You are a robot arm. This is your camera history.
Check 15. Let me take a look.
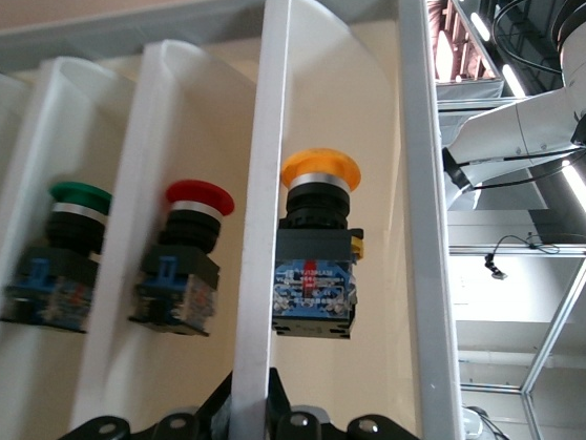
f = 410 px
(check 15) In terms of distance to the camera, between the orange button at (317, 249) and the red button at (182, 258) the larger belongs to the red button.
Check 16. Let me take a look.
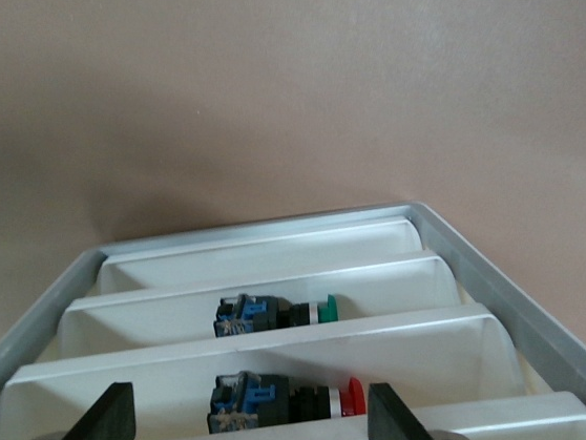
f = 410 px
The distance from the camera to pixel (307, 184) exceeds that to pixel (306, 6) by 48mm.
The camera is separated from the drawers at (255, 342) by 203mm.
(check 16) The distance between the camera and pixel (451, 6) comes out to 289mm.
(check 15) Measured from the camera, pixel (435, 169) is 155mm away.
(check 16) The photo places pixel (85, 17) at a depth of 281mm.
